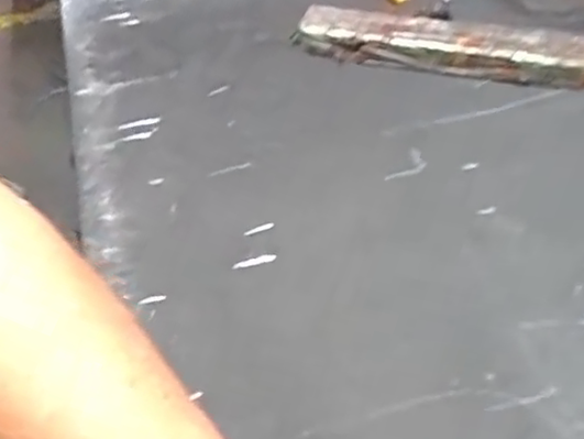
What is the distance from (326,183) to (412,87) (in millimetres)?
144

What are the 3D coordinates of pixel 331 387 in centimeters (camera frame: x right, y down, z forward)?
(2.4, 10.2, 45.0)

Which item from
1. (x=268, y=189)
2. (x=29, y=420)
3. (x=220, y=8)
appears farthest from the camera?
(x=220, y=8)

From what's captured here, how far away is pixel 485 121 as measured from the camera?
61.7 cm

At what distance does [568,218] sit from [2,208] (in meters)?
0.388

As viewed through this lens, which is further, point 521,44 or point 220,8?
point 220,8

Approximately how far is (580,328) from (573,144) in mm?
169

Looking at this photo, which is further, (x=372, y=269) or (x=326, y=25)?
(x=326, y=25)

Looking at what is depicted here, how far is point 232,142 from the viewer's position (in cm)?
61.4

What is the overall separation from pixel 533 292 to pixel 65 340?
0.331 m

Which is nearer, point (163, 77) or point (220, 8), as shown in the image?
point (163, 77)

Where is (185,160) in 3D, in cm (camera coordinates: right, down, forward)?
(-8.7, -4.8, 60.3)

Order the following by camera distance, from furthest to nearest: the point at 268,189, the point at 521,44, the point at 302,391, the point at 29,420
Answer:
the point at 521,44, the point at 268,189, the point at 302,391, the point at 29,420

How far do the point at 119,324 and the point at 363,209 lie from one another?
0.289 meters

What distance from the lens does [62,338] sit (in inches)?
10.73

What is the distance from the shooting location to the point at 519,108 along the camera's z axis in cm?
62.3

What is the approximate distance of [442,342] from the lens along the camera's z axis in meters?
0.471

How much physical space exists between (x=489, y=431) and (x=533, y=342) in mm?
70

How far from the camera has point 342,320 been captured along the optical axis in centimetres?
48.7

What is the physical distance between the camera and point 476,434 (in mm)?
425

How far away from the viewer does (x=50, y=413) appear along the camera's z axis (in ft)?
0.844

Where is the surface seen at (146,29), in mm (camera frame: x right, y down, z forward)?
(-145, -190, 745)

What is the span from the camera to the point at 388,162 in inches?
22.92
